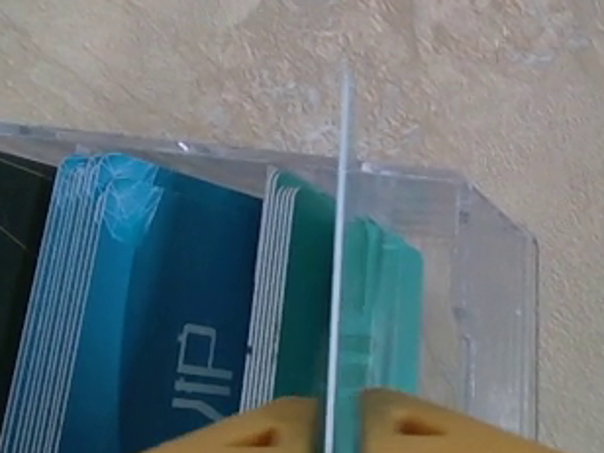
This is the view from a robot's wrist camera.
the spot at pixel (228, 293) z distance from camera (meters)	0.136
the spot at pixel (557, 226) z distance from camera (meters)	0.174
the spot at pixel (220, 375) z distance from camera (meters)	0.133
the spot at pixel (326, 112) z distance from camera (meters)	0.189
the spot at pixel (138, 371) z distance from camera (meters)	0.125
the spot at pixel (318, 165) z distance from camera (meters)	0.183
